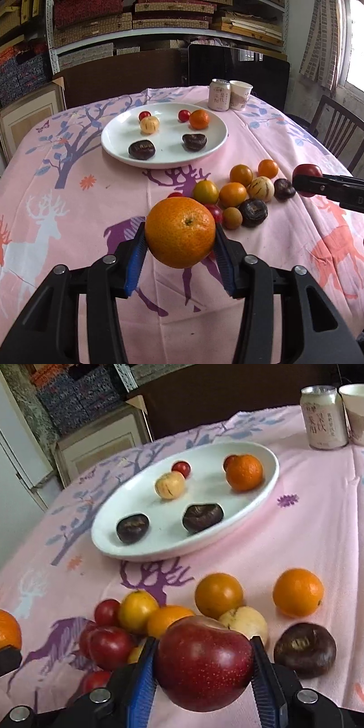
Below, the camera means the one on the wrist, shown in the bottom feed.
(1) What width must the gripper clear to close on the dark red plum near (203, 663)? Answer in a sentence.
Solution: From the image, the width of the dark red plum near (203, 663) is estimated at 3.9 centimeters.
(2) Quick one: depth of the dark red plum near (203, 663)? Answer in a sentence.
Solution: Seen from the camera, the dark red plum near (203, 663) lies at a depth of 9.7 centimeters.
